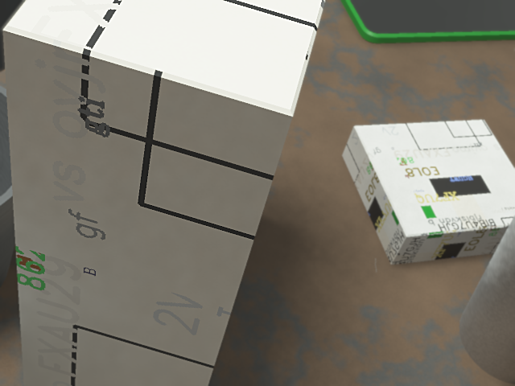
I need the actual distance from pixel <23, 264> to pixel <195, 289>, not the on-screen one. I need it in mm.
about 48 millimeters
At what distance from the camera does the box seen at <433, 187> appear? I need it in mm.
about 410 millimeters
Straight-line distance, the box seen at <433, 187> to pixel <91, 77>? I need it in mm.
about 287 millimeters
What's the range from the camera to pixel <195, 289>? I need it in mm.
about 197 millimeters
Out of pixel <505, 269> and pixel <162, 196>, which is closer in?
pixel <162, 196>
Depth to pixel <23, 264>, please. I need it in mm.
about 206 millimeters
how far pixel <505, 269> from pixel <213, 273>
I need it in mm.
about 185 millimeters
